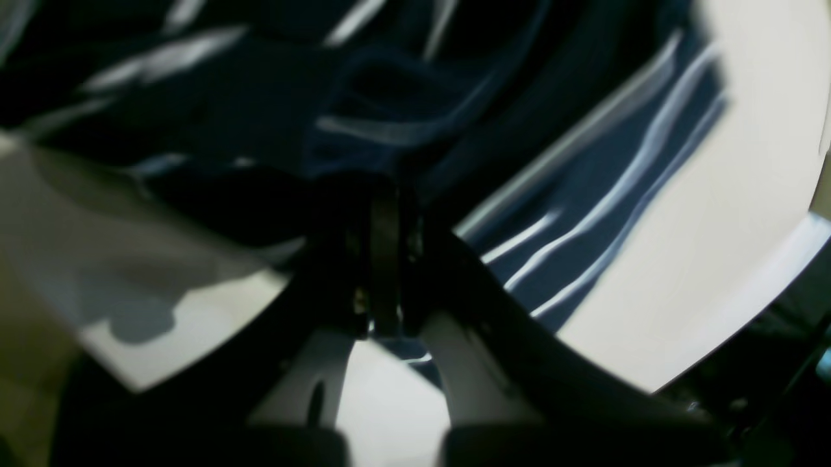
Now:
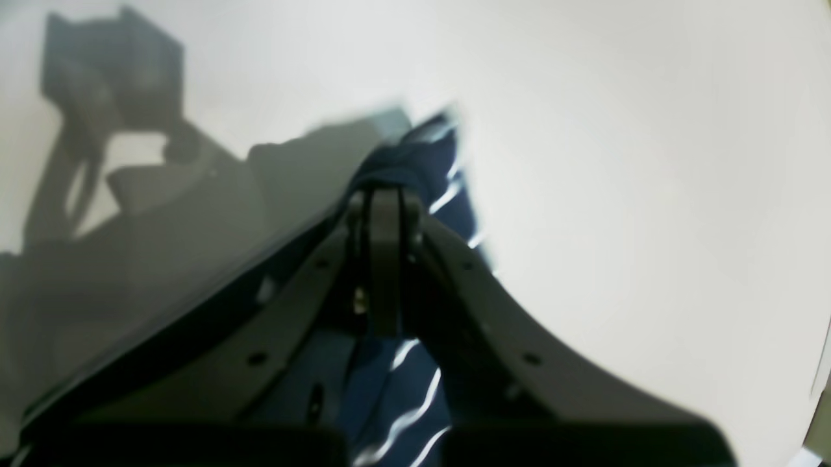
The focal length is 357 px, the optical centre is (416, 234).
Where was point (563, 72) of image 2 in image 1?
out of view
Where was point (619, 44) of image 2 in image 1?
out of view
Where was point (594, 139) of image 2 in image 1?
out of view
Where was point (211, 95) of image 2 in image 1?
out of view
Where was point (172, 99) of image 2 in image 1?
out of view
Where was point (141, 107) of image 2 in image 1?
out of view
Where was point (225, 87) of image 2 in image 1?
out of view
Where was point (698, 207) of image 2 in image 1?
out of view
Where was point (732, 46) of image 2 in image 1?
out of view
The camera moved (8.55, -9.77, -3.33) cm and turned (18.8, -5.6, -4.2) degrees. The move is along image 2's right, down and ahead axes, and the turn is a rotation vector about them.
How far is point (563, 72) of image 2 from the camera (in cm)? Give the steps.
Same point in image 1: out of view, so can't triangulate
Depth by eye ≈ 18.8 cm
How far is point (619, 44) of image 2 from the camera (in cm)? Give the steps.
Same point in image 1: out of view, so can't triangulate
Depth by eye ≈ 19.3 cm
